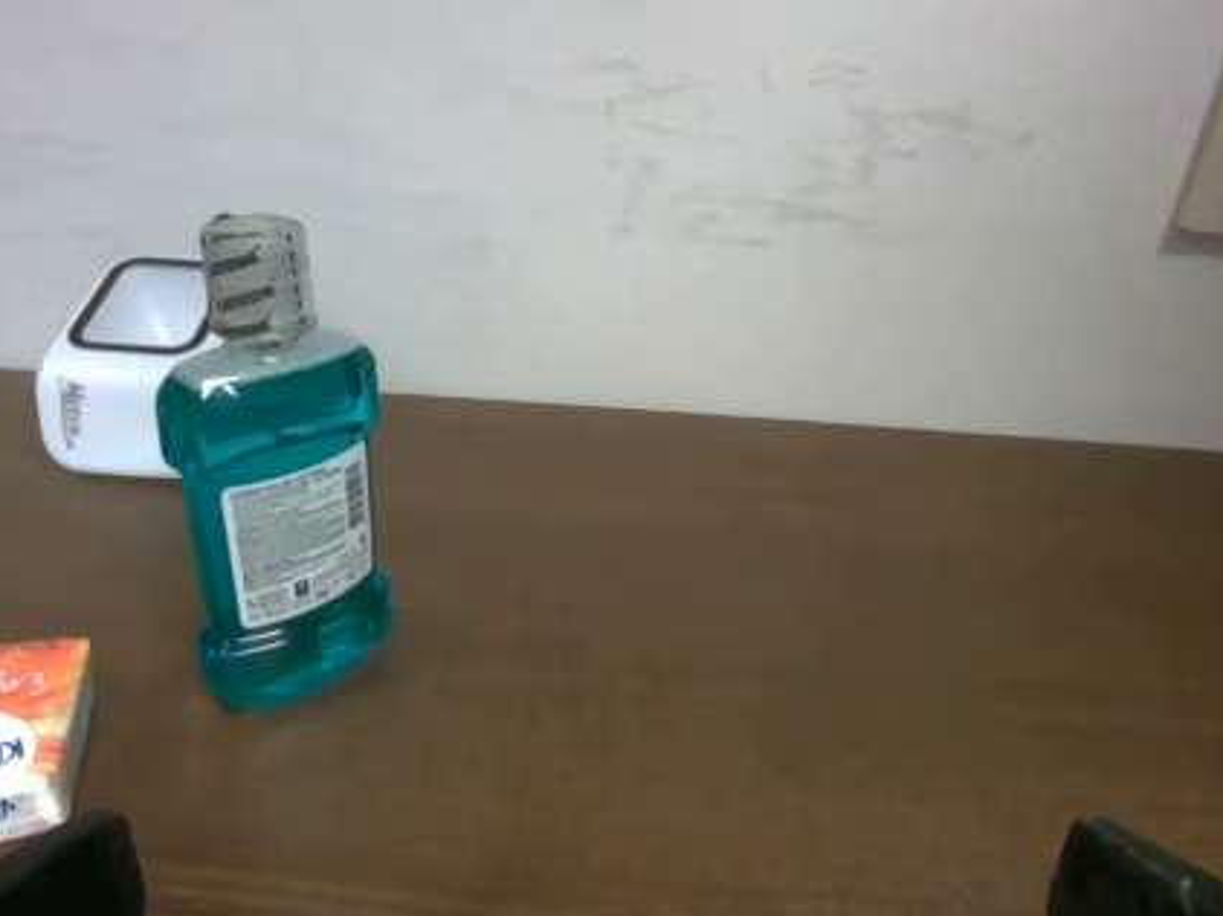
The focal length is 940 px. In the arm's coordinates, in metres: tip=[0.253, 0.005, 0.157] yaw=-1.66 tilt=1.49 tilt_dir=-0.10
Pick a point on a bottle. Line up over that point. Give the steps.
Bottle: pixel (268, 404)
Spot straight below the gripper: below the image
Offset right in the image: about -0.104 m
Offset up in the image: about 0.218 m
Image right, in the arm's axes = (cos(yaw), sin(yaw)) = (cos(-1.66), sin(-1.66)) = (-0.089, -0.996)
Image up, in the arm's axes = (-sin(yaw), cos(yaw)) = (0.996, -0.089)
Move = offset right * image right + offset up * image up = -0.104 * (-0.089, -0.996) + 0.218 * (0.996, -0.089) = (0.226, 0.084) m
Goal = tip + move = (0.253, 0.005) + (0.226, 0.084) = (0.479, 0.089) m
Distance to move = sqrt(0.226^2 + 0.084^2) = 0.241 m
Lined up before moving (within 0.02 m)? 0.241 >= 0.02, so no
